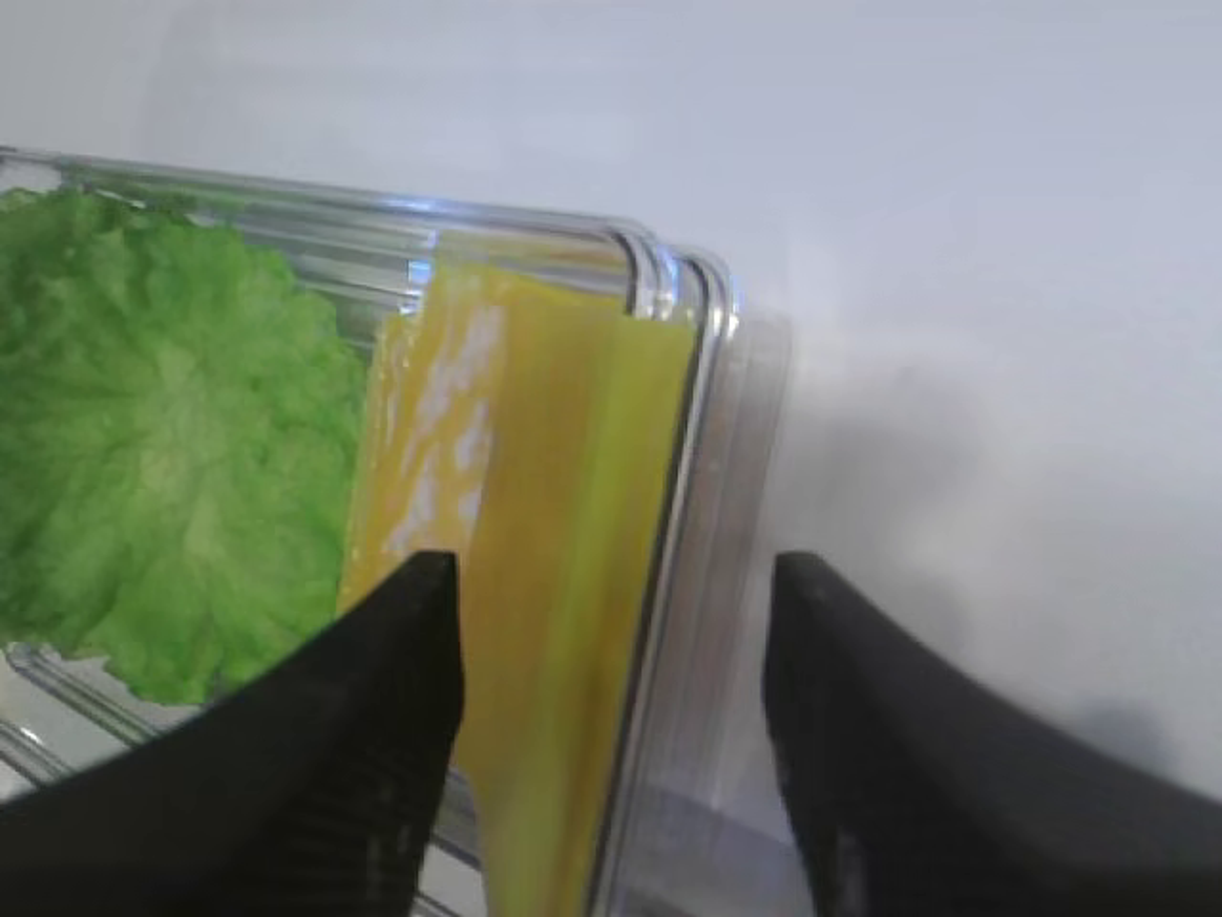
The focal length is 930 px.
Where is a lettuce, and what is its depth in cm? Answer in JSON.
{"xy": [184, 390], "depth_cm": 23.5}
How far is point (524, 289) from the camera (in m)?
0.179
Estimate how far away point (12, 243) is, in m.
0.223
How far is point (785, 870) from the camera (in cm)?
19.1
